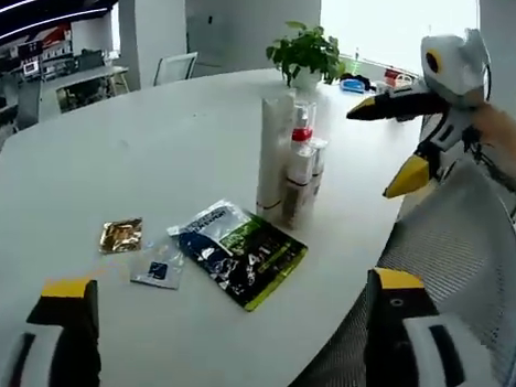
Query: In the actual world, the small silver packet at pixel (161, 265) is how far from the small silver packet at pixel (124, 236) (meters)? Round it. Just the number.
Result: 0.08
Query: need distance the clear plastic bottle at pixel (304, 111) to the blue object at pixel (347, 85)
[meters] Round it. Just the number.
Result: 1.11
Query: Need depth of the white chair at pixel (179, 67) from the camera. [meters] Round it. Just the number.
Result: 1.35
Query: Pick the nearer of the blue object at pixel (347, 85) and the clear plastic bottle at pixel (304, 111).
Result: clear plastic bottle
